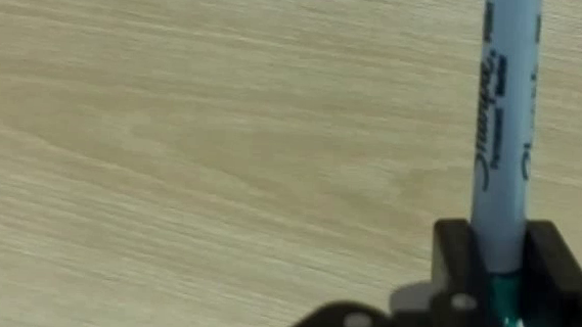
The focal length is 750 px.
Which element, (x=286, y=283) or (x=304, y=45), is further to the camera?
(x=286, y=283)

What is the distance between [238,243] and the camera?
42.8 centimetres

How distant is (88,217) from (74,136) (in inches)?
1.91

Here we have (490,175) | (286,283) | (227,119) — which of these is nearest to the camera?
(490,175)

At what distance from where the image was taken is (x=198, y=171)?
0.418 metres

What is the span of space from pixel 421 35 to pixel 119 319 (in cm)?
24.9

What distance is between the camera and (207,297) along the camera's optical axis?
444 millimetres

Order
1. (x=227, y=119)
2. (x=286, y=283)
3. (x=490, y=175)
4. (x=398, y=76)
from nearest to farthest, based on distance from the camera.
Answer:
(x=490, y=175) → (x=398, y=76) → (x=227, y=119) → (x=286, y=283)

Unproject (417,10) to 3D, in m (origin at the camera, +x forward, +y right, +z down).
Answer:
(0.366, 0.062, -0.075)

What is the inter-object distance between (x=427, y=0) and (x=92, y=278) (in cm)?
25.3

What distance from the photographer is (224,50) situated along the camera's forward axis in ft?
1.288

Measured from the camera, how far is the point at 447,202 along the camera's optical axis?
0.394 meters

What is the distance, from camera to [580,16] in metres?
0.351

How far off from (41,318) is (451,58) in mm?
295

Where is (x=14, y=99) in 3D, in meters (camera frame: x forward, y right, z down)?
(0.427, -0.150, -0.035)

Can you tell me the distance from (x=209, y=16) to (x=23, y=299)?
21.7 cm

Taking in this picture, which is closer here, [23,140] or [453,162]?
[453,162]

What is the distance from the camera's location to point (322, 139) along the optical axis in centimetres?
39.7

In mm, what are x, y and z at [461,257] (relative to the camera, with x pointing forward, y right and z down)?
(146, 34, 19)

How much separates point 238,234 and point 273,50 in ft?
0.352

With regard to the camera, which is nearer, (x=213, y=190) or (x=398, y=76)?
(x=398, y=76)

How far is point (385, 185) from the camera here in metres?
0.398

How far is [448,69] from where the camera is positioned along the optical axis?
372mm
